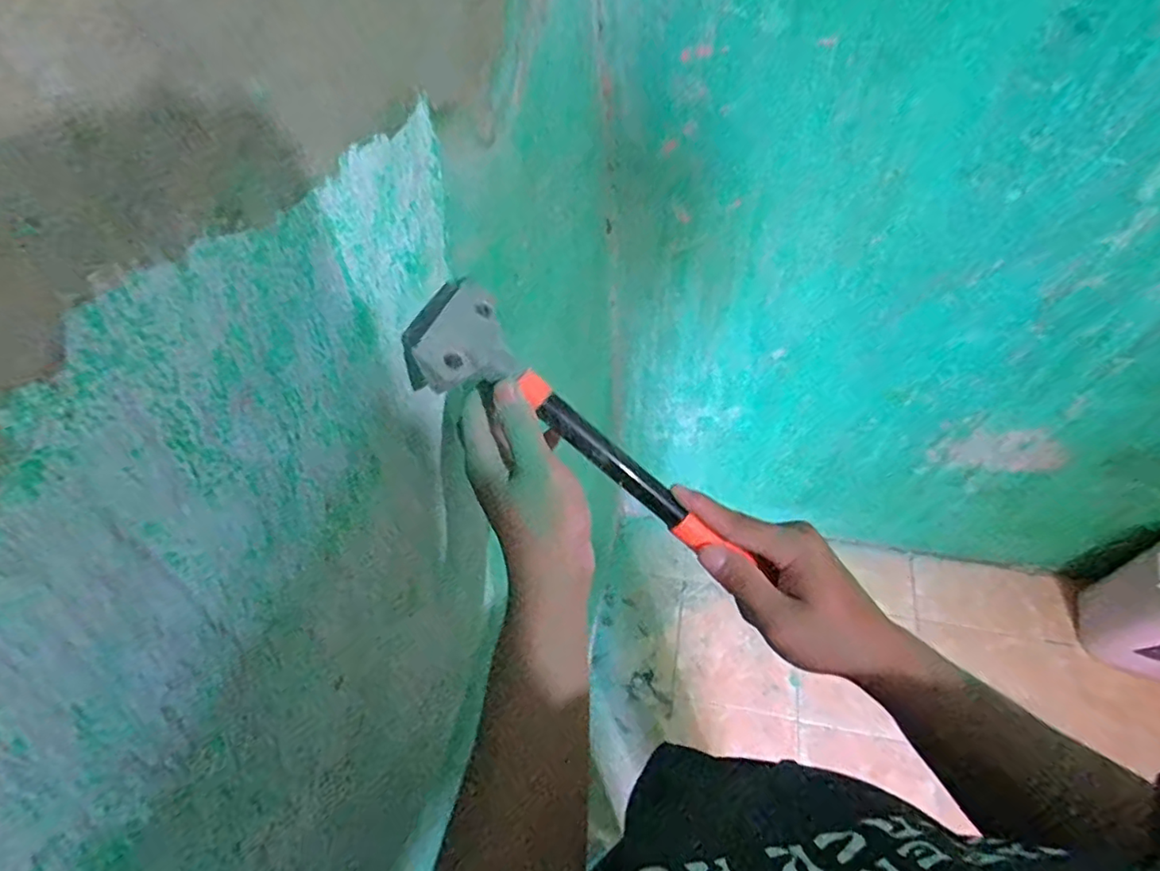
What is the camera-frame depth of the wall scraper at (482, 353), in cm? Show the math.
Opposite edges: (464, 278), (756, 565)
True size across the view ≈ 25.5 cm
Size in pixels = √((756 − 464)² + (565 − 278)²) = 409 px
Focal length ≈ 580 px
Distance from the camera = focal length × true size / size in pixels = 580 × 25.5 / 409 = 36.2 cm
